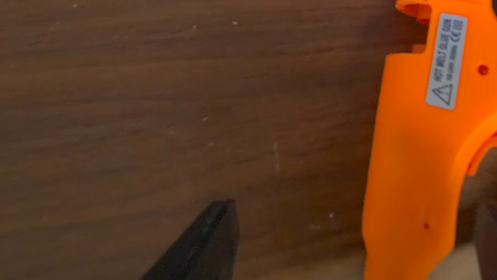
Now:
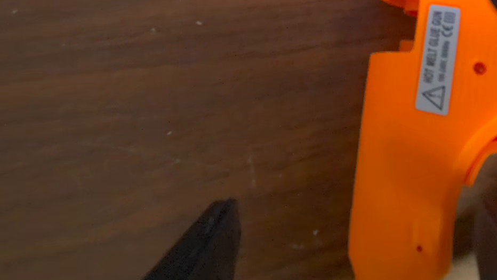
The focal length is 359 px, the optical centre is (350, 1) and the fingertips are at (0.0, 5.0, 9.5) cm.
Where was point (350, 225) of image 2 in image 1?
[363, 208]
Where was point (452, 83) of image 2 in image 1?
[459, 82]
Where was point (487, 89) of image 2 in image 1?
[489, 88]
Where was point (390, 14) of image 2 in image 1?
[404, 23]
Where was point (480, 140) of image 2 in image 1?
[482, 134]
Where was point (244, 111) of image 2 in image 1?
[271, 102]
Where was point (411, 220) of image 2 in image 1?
[420, 198]
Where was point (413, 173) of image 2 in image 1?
[421, 161]
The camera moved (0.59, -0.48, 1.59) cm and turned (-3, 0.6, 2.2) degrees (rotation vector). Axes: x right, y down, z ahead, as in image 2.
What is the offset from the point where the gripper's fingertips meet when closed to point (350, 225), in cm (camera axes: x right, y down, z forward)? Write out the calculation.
Same point in image 1: (363, 208)
Lens distortion: small
With the camera's turn undone = (363, 208) rotated by (3, -0.6, -2.2) degrees = (366, 183)
Disparity in y = 183 - 225 = -42 px
Pixels from centre = 183 - 1 = 182 px
Depth = (focal length × move down - pixels from centre × move ahead) / disparity = (359 × (-0.48) - 182 × 1.59) / (-42) = (-172.32 - 289.38) / (-42) = -461.7 / (-42) = 11.0 cm
Right of the camera ≈ 0.0 cm
Down from the camera ≈ 6.4 cm
From the fingertips = (right, down, depth) - fingertips = (0.0, 6.4, 11.0) - (0.0, 5.0, 9.5) = (0.0, 1.4, 1.5) cm
Is that point where the fingertips would close? no
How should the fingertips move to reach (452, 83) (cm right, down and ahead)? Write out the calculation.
Same point in image 1: (459, 82)
Lens distortion: small
With the camera's turn undone = (459, 82) rotated by (3, -0.6, -2.2) degrees = (456, 58)
Disparity in y = 58 - 83 = -25 px
Pixels from centre = 58 - 1 = 57 px
Depth = (focal length × move down - pixels from centre × move ahead) / disparity = (359 × (-0.48) - 57 × 1.59) / (-25) = (-172.32 - 90.63) / (-25) = -262.95 / (-25) = 10.5 cm
Right of the camera ≈ 3.0 cm
Down from the camera ≈ 2.2 cm
From the fingertips = (right, down, depth) - fingertips = (3.0, 2.2, 10.5) - (0.0, 5.0, 9.5) = (3.0, -2.8, 1.0) cm
Is that point where the fingertips would close? no
